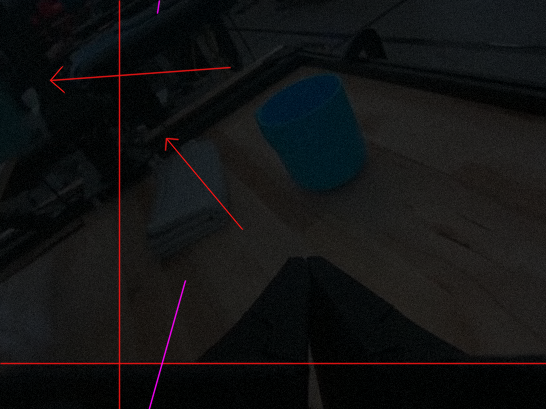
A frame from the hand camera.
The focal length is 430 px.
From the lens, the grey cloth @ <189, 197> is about 51.3cm away.
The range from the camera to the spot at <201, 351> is 34.5cm.
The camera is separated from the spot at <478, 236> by 30.9cm.
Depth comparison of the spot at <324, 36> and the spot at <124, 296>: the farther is the spot at <324, 36>.
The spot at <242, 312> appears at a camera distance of 35.8cm.
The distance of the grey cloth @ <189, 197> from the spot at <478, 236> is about 32.3cm.
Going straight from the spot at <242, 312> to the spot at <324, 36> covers 360.4cm.
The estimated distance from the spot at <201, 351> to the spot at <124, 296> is 15.0cm.
